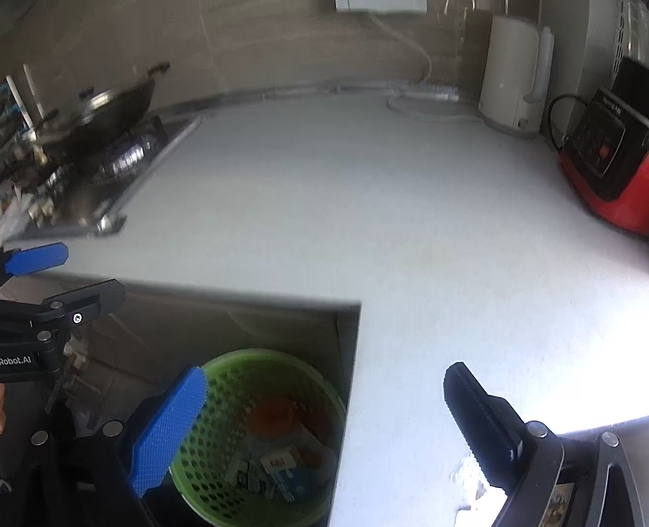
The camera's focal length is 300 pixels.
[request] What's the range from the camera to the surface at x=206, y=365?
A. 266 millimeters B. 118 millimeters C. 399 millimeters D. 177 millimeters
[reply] C. 399 millimeters
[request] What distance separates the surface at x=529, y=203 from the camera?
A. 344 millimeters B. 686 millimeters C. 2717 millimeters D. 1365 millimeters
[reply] A. 344 millimeters
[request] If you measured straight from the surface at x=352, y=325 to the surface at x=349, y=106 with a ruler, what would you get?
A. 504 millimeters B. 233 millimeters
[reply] A. 504 millimeters
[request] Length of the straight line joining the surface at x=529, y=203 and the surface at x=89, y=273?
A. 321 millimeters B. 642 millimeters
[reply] B. 642 millimeters
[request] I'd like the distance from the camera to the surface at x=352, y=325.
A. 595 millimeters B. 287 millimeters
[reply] B. 287 millimeters
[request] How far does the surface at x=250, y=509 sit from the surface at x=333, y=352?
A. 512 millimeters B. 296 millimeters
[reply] B. 296 millimeters
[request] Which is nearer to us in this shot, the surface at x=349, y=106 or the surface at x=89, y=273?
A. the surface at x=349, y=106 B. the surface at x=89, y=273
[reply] B. the surface at x=89, y=273
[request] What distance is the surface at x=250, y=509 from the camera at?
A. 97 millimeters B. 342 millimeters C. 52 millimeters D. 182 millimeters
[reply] B. 342 millimeters
